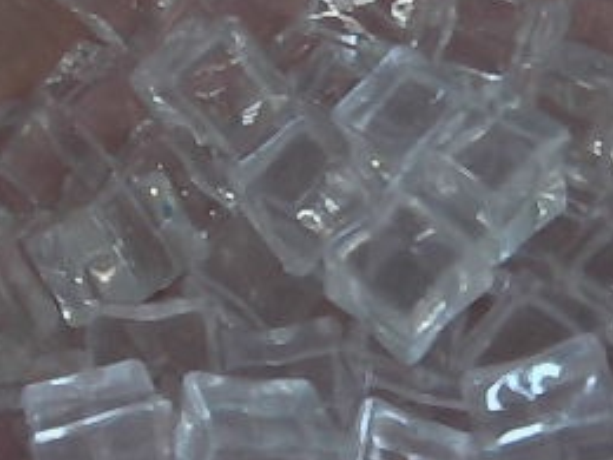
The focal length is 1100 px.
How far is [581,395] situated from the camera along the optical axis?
0.186 meters

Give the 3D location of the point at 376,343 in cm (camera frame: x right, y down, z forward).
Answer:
(1.3, 2.1, 20.4)

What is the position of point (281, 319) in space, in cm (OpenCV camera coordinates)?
(-0.5, 1.7, 20.9)

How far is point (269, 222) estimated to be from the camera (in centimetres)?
21.4

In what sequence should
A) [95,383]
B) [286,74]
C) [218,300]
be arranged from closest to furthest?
[95,383] → [218,300] → [286,74]

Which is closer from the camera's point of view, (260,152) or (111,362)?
(111,362)

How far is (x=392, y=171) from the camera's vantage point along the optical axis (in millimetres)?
215

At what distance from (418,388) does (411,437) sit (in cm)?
1.6

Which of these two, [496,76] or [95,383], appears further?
[496,76]

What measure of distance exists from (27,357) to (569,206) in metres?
0.106

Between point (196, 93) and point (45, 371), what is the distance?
65mm

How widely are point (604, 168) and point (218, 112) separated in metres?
0.077

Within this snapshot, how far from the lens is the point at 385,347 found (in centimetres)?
20.3

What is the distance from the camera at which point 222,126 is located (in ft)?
0.729

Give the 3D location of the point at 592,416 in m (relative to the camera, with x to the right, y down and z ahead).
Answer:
(0.047, 0.031, 0.185)

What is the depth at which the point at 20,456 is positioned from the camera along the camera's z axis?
0.189 metres

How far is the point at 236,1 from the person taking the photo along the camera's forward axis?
23.8cm

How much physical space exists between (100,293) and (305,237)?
0.134 ft

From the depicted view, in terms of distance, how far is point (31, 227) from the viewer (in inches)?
8.47

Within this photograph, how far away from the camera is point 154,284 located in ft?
0.690

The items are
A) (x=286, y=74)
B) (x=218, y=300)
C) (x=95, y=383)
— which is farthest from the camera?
(x=286, y=74)

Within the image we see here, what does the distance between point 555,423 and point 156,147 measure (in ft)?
0.313
